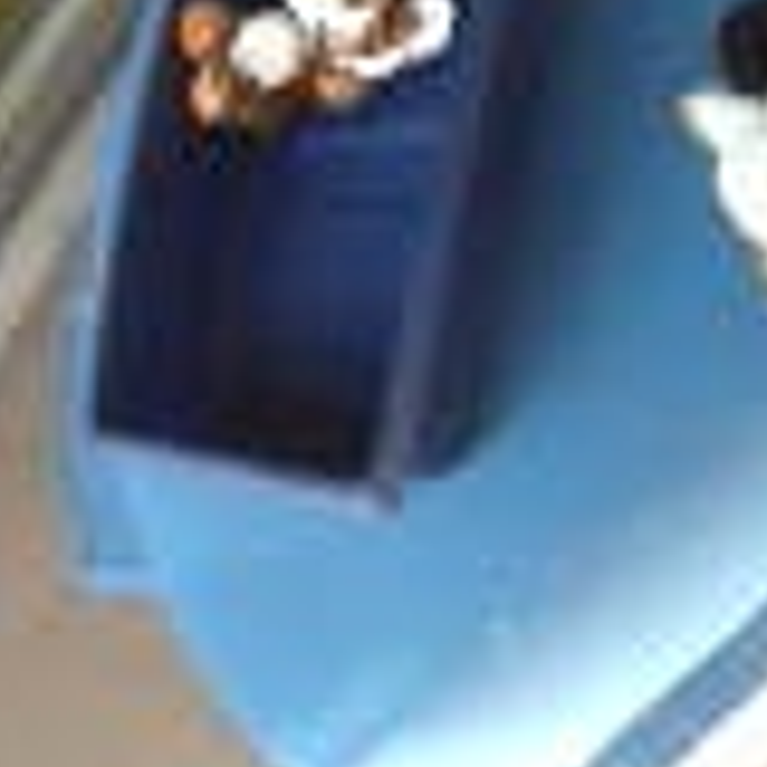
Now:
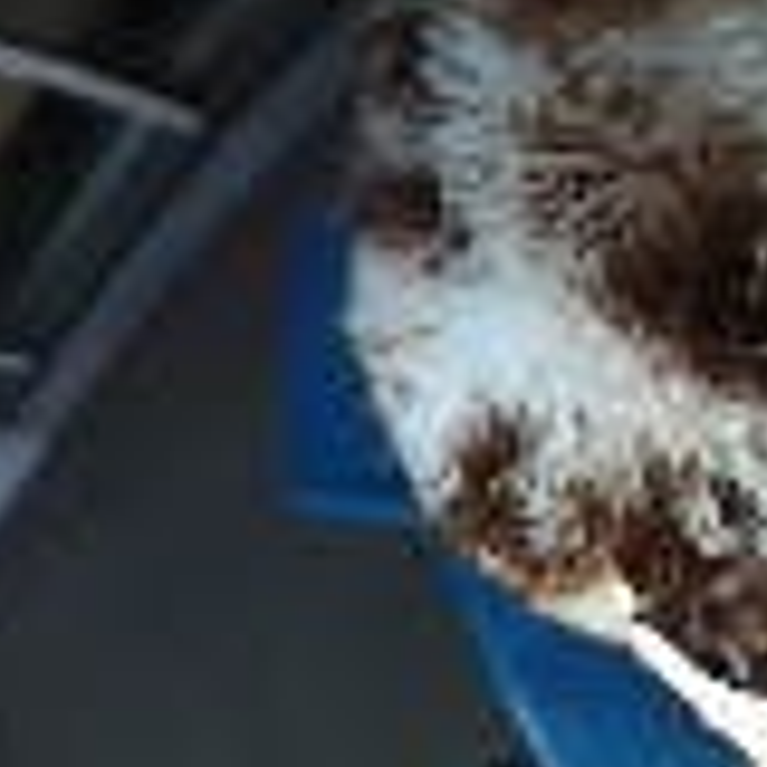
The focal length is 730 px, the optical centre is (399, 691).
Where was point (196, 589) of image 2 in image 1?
[48, 694]
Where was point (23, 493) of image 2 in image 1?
out of view
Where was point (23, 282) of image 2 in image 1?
out of view
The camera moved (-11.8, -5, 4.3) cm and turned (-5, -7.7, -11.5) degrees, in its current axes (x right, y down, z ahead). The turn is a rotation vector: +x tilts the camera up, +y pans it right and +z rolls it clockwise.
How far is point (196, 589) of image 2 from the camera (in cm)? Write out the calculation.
Match in image 1: (48, 694)
Lens distortion: too large to triangulate
Depth ~ 201.1 cm
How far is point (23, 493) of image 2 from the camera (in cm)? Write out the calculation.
Match in image 1: out of view, so can't triangulate
Depth ~ 282.2 cm
